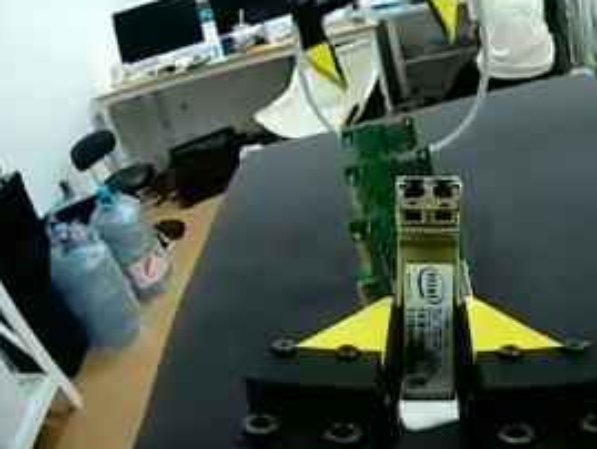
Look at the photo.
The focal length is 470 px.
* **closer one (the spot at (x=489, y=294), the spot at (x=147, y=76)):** spot at (x=489, y=294)
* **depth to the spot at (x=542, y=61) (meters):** 1.9
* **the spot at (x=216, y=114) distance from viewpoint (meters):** 3.3
